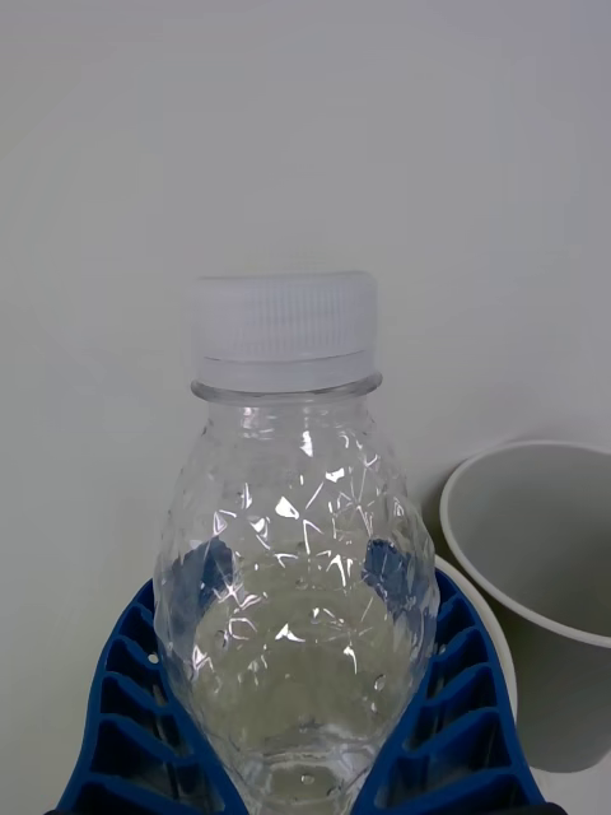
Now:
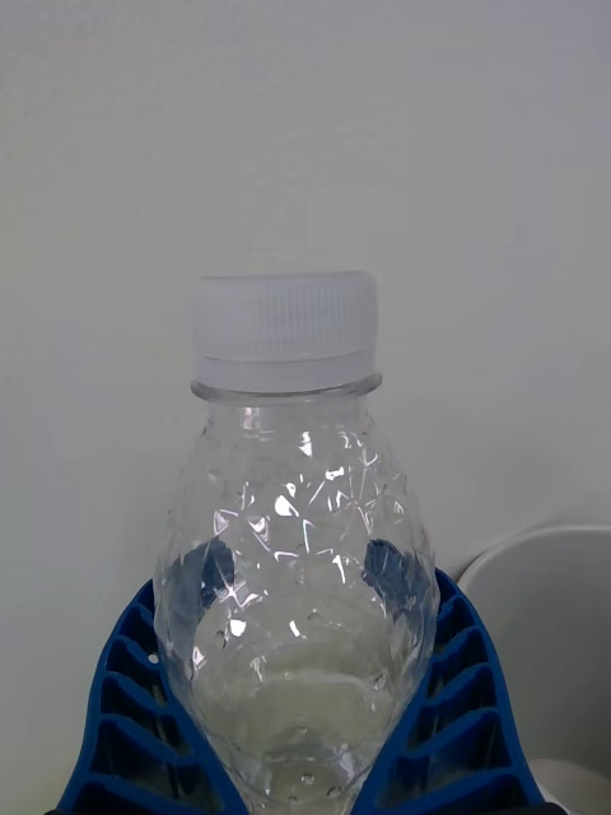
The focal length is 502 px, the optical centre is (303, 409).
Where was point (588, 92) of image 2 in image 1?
[560, 120]
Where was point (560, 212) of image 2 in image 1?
[536, 208]
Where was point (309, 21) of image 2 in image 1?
[365, 93]
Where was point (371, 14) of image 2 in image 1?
[405, 84]
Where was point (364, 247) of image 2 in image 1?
[394, 241]
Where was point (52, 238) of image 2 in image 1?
[206, 244]
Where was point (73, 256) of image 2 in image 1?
[217, 255]
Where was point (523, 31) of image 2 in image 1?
[512, 82]
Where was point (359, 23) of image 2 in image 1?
[397, 91]
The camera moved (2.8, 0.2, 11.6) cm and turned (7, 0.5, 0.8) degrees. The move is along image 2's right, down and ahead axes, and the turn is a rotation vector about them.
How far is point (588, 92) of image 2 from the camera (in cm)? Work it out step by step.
Same point in image 1: (560, 120)
Lens distortion: small
With the camera's turn undone = (560, 120) rotated by (-7, -0.5, -0.8) degrees = (536, 194)
Shift in y = 194 − 92 = 102 px
Pixels from centre = 194 − 409 = -215 px
Depth = (focal length × move down − pixels from centre × move ahead) / shift = (502 × 0.2 − (-215) × 11.6) / 102 = (100.4 − (-2494)) / 102 = 2594.4 / 102 = 25.4 cm
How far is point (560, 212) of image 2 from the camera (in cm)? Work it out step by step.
Same point in image 1: (536, 208)
Lens distortion: small
With the camera's turn undone = (536, 208) rotated by (-7, -0.5, -0.8) degrees = (519, 274)
Shift in y = 274 − 212 = 62 px
Pixels from centre = 274 − 409 = -135 px
Depth = (focal length × move down − pixels from centre × move ahead) / shift = (502 × 0.2 − (-135) × 11.6) / 62 = (100.4 − (-1566)) / 62 = 1666.4 / 62 = 26.9 cm
